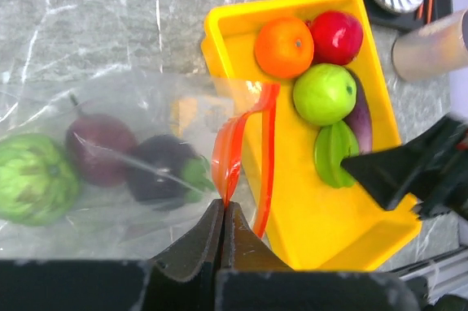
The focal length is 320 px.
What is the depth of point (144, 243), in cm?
34.9
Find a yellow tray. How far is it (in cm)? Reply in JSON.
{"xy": [321, 227], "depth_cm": 47.1}
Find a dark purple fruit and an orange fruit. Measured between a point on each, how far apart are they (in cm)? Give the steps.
Dark purple fruit: at (98, 136), depth ≈ 31.5 cm
Orange fruit: at (284, 46), depth ≈ 38.0 cm
Gap across the image ≈ 22.5 cm
Depth gap = 38.0 - 31.5 = 6.5 cm
Total distance = sqrt(gap across the image^2 + depth gap^2) = sqrt(22.5^2 + 6.5^2) = 23.4 cm
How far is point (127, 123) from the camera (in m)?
0.336
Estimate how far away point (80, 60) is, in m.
0.323
